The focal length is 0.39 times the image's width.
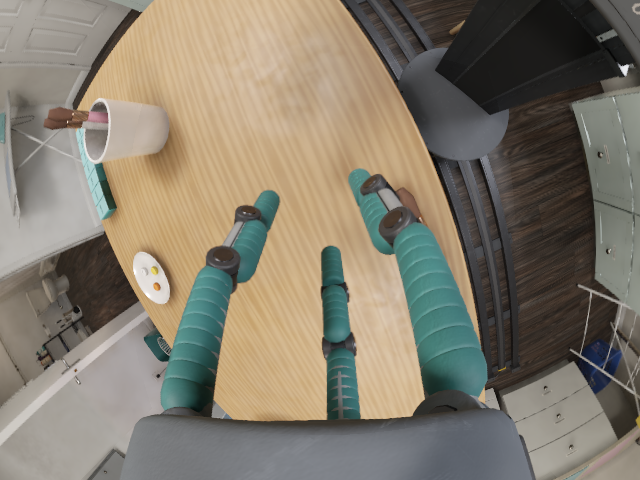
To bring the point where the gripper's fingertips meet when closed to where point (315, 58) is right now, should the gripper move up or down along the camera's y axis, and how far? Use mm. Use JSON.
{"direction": "up", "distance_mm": 176}

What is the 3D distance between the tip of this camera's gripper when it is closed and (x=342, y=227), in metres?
0.100

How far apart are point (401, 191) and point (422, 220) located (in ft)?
0.117

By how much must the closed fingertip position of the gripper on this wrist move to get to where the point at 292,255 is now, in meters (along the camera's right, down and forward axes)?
(-0.032, 0.031, 0.122)

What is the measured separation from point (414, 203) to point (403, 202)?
11mm

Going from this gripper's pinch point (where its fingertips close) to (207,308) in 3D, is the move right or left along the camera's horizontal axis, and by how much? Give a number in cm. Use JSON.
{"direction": "left", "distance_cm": 3.8}

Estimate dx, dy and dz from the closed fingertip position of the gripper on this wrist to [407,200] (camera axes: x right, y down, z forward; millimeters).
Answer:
(83, -24, 57)

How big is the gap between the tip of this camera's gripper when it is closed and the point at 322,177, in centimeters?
9.9

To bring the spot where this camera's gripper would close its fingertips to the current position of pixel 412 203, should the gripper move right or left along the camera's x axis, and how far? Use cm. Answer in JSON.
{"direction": "right", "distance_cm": 8.8}

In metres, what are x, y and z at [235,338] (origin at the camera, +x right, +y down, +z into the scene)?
(-0.135, 0.157, 0.361)

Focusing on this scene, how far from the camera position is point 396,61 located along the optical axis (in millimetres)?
851

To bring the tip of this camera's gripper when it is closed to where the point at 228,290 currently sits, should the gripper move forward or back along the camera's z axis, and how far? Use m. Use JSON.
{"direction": "back", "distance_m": 0.077}

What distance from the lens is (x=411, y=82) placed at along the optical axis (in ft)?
2.310

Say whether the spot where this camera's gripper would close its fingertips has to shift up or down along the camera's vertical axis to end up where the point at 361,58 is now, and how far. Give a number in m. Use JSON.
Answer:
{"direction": "up", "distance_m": 0.170}

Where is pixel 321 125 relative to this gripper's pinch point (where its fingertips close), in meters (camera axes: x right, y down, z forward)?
(0.002, -0.103, 0.068)

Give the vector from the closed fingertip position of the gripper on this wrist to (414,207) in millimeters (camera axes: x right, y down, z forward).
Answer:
(91, -18, 59)

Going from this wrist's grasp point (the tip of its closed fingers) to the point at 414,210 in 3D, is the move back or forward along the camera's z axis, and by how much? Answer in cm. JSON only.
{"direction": "forward", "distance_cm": 6.0}

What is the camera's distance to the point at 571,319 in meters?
1.000

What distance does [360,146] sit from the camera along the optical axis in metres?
0.233
